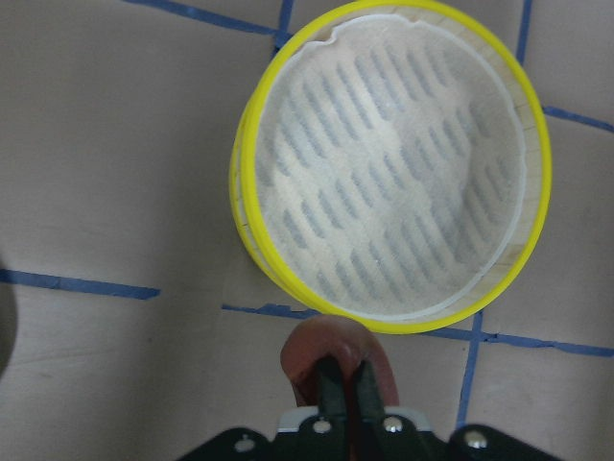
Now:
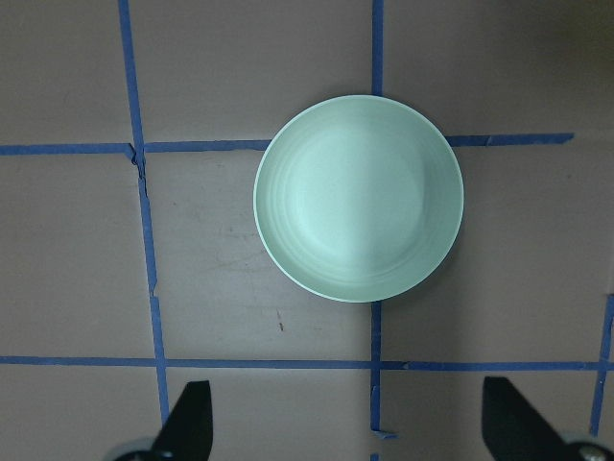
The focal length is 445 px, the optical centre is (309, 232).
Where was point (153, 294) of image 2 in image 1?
out of view
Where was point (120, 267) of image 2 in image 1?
out of view
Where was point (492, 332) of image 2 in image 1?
out of view
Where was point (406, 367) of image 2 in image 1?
out of view
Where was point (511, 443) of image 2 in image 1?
on the gripper
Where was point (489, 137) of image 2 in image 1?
[59, 280]
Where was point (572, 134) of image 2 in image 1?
[158, 291]
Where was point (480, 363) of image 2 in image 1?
out of view
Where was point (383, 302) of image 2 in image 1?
out of view
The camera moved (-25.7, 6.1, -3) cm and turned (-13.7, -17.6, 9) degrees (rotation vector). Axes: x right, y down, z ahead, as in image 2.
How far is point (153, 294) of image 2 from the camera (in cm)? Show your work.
Match in image 1: out of view, so can't triangulate
Depth by eye ≈ 48.7 cm
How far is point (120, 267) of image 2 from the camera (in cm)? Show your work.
Match in image 1: out of view, so can't triangulate
Depth by eye ≈ 48.2 cm
